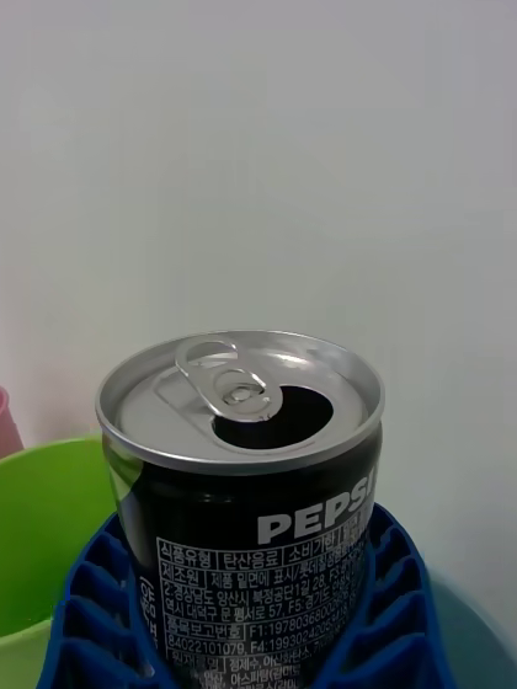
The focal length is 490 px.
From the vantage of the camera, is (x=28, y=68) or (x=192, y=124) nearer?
(x=192, y=124)

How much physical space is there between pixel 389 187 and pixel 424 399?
0.111m

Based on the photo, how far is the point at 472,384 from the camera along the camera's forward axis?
0.799 ft

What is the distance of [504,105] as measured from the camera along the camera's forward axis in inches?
7.59

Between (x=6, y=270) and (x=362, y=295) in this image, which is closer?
(x=362, y=295)

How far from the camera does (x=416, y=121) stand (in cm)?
21.2

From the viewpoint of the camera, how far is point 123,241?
0.346 m

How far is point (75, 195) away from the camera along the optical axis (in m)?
0.355

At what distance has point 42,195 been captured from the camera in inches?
14.85

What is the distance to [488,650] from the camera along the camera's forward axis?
20.1cm

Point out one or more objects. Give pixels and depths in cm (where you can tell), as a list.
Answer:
- light blue bin (494,665): 19.8 cm
- can (249,492)

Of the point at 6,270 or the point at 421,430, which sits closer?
the point at 421,430

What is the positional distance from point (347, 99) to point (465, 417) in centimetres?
16.7

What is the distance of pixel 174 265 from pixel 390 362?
15.6cm

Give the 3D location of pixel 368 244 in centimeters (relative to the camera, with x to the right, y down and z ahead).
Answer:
(5.5, -5.0, 24.5)

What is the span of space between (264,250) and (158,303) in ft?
0.346

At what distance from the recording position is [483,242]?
21.6 centimetres

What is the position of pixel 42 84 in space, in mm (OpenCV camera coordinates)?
(-151, -182, 330)
